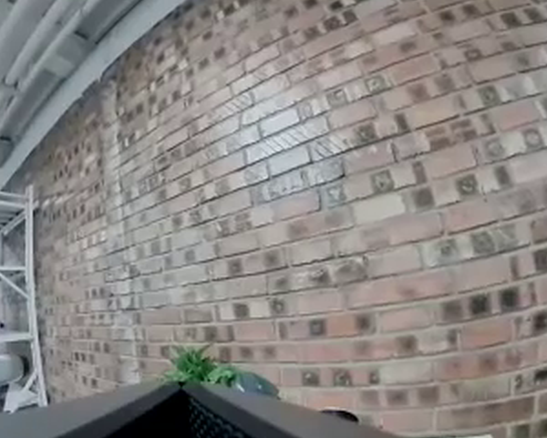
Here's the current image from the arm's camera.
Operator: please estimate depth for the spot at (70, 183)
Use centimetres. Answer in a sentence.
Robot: From where the picture was taken, the spot at (70, 183) is about 121.3 cm away.
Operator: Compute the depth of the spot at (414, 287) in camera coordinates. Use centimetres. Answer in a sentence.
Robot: Relative to the camera, the spot at (414, 287) sits at a depth of 59.7 cm.
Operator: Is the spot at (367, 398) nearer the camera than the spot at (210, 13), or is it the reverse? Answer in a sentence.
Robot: Comparing the spot at (367, 398) and the spot at (210, 13), the smaller distance from the camera belongs to the spot at (367, 398).
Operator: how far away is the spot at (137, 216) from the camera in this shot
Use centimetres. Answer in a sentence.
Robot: The spot at (137, 216) has a depth from the camera of 95.4 cm.
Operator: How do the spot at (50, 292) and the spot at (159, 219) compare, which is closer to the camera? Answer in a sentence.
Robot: Of the two, the spot at (50, 292) and the spot at (159, 219), the one nearest the camera is the spot at (159, 219).
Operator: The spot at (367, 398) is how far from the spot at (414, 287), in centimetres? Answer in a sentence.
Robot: Between the spot at (414, 287) and the spot at (367, 398), the distance is 27.2 cm.
